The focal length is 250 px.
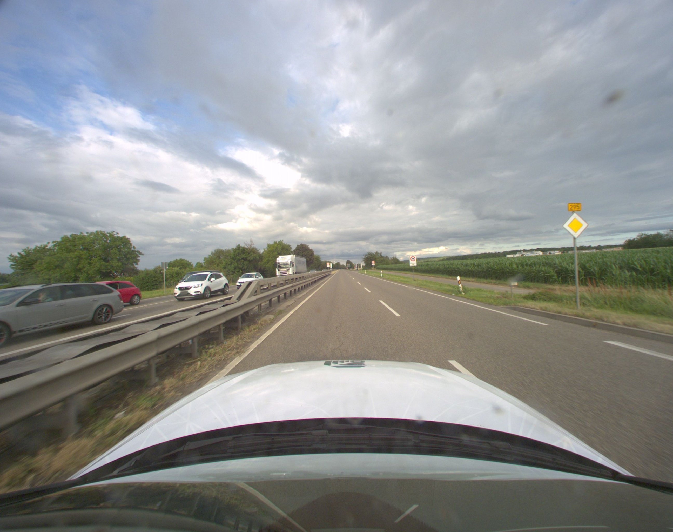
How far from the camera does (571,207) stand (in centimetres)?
764

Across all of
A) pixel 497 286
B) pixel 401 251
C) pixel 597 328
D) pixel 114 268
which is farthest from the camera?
pixel 114 268

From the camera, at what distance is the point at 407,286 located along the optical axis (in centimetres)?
2006

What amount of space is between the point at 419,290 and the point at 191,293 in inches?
539

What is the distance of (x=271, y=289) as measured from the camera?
9.84 meters

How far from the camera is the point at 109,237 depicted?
55629 mm

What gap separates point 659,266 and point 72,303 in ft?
87.1

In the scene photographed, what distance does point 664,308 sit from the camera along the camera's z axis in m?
7.54

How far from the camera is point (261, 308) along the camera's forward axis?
29.0ft

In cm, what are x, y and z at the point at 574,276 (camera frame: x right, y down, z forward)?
(1596, 78, 1721)

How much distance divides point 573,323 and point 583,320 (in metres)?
0.20

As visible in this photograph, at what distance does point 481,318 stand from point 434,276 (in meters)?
31.6

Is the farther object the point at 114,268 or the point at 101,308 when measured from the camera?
the point at 114,268

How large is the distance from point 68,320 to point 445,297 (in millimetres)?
13987

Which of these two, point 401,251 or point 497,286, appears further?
point 401,251

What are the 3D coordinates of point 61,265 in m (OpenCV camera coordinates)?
(-58.25, 0.18, 52.54)

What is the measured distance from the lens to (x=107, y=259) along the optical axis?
5976cm

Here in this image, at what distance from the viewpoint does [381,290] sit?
1659 cm

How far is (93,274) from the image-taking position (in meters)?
51.5

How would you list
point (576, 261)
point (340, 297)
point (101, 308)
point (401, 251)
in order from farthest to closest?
point (401, 251) → point (576, 261) → point (340, 297) → point (101, 308)

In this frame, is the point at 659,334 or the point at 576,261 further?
the point at 576,261

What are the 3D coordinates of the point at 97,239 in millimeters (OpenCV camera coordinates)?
(-52658, -5386, 54431)

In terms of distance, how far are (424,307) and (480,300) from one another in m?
3.45
